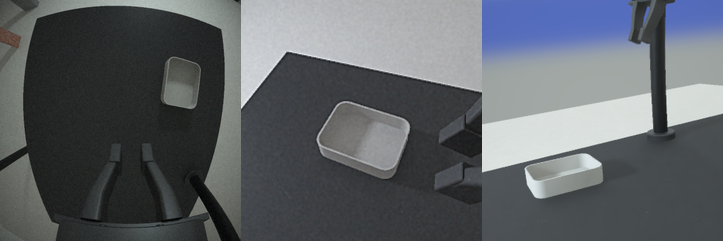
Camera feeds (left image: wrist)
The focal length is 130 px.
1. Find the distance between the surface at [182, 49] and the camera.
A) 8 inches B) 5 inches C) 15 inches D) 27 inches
C
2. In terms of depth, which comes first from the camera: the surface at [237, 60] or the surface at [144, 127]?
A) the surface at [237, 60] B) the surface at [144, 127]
B
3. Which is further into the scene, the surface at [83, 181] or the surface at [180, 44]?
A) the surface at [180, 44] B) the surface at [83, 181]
B
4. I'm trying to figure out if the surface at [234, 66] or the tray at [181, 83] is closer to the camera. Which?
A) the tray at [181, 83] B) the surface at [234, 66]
A
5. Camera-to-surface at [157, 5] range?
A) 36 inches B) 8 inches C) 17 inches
A
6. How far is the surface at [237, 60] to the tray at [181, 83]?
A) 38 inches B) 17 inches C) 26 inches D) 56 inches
D
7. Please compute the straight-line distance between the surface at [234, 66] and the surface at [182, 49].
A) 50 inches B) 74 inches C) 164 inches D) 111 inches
A
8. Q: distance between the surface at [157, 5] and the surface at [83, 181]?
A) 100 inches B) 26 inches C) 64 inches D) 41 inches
C
